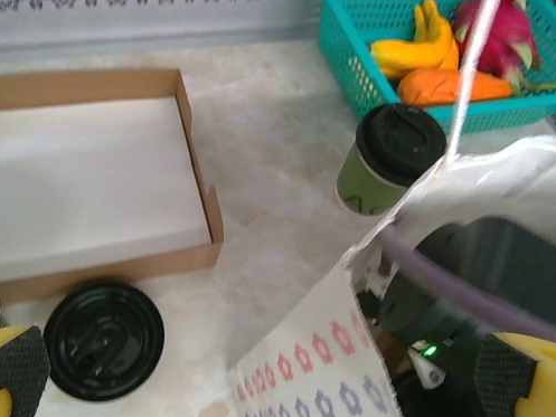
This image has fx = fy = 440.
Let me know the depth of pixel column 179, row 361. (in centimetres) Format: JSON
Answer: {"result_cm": 37.5}
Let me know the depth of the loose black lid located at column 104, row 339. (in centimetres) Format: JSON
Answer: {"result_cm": 34.8}
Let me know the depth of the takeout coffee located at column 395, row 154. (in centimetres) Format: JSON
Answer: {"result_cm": 38.5}
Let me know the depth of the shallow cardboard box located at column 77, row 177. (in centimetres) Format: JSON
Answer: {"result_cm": 41.6}
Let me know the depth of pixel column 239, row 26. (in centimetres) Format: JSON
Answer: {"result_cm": 60.3}
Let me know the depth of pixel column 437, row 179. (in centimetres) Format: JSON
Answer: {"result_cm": 20.7}
